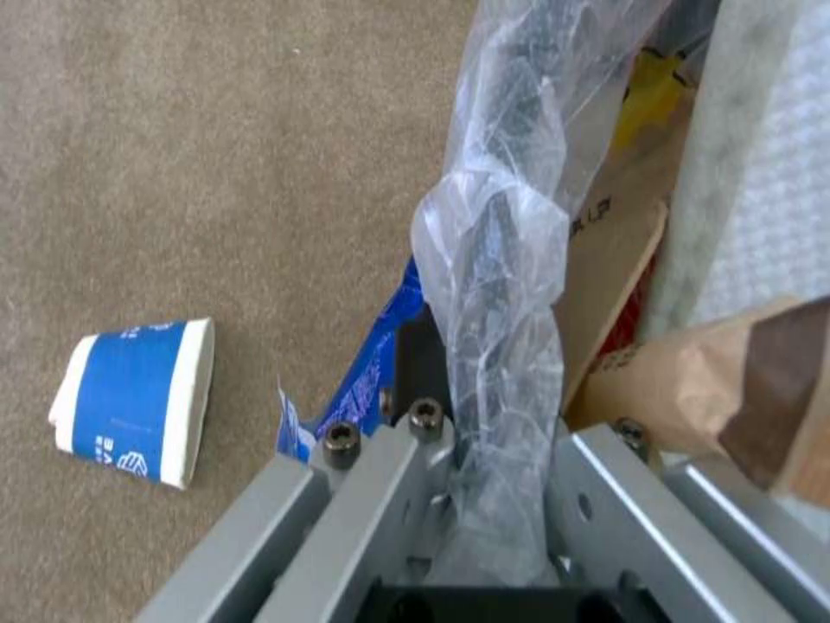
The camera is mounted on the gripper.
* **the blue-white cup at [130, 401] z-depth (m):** 0.35
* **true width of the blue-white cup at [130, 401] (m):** 0.12
